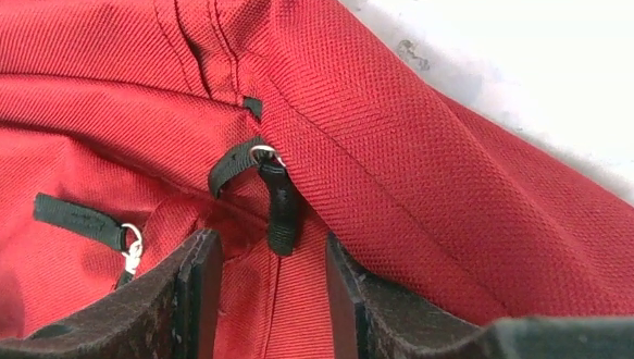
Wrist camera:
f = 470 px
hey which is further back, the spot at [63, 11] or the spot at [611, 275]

The spot at [63, 11]

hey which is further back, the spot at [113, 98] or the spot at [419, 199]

The spot at [113, 98]

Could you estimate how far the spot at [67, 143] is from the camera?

18.0 cm

